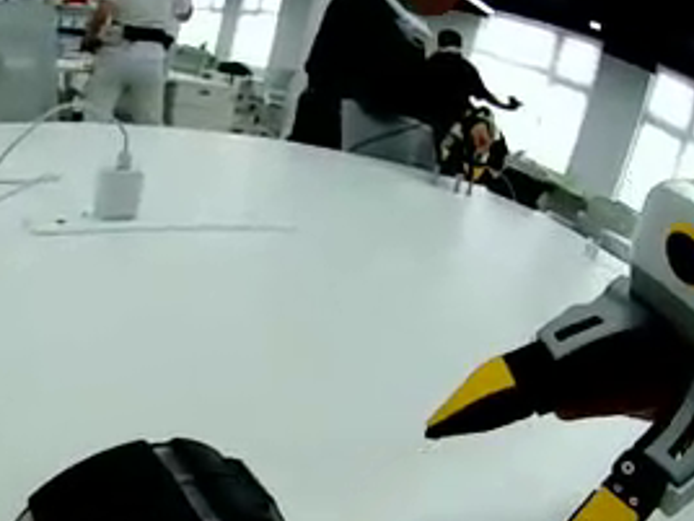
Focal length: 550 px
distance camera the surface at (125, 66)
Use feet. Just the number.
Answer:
8
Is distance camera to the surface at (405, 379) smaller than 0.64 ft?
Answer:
No.
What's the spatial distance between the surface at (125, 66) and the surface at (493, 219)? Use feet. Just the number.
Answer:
6
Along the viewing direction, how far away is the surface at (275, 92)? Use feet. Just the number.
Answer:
17
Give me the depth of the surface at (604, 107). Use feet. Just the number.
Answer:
17
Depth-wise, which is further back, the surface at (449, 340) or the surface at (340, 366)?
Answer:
surface at (449, 340)
